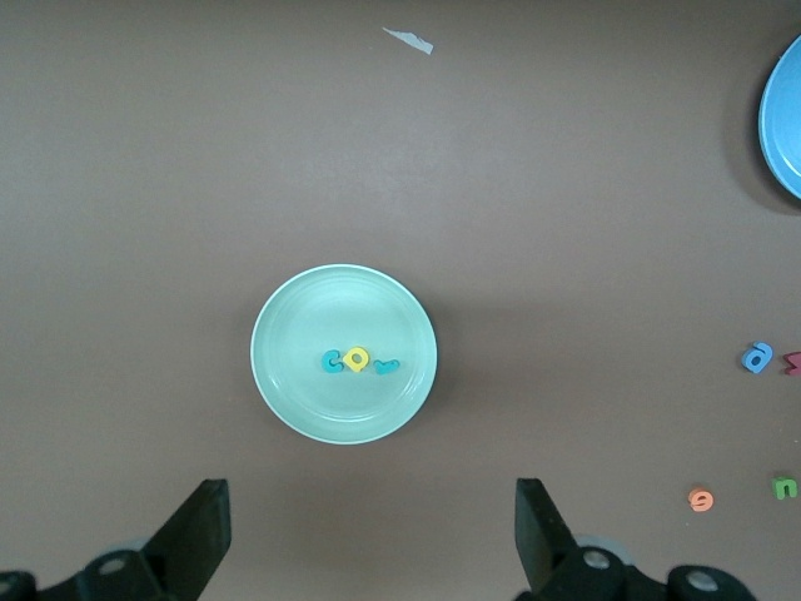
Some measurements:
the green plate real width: 8 inches
